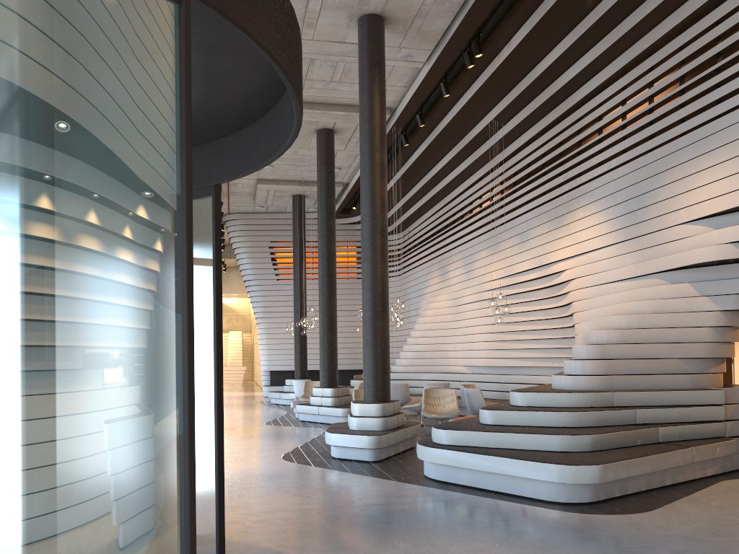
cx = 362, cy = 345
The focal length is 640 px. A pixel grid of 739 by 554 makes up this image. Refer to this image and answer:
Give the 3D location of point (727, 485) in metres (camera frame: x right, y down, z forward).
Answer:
(3.61, 1.39, 6.30)

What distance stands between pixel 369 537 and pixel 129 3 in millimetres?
3826

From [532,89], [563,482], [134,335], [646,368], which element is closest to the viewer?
[134,335]

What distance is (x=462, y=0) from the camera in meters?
8.38

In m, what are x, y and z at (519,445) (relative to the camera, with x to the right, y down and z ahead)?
(1.57, 1.00, 6.37)

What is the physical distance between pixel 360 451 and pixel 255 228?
1445cm

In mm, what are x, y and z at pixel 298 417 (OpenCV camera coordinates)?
(-1391, 1561, 13891)

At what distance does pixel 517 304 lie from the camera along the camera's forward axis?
12.6m

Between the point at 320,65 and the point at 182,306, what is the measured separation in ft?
31.9

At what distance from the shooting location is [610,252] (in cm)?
913

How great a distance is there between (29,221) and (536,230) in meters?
10.7

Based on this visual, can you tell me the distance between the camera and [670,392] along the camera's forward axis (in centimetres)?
706

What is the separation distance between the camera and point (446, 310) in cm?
1582

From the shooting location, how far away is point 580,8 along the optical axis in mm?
8176

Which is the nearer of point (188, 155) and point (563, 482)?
point (188, 155)

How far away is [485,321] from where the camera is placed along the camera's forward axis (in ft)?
45.2

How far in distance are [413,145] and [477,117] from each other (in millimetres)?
2293

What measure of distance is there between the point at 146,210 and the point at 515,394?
6.09 meters

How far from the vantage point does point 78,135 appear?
1634 mm

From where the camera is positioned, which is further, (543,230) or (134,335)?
(543,230)

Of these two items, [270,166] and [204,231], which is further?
[270,166]

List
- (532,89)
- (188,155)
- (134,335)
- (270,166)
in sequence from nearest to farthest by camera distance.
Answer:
(134,335) → (188,155) → (532,89) → (270,166)

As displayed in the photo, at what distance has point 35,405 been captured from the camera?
61.1 inches
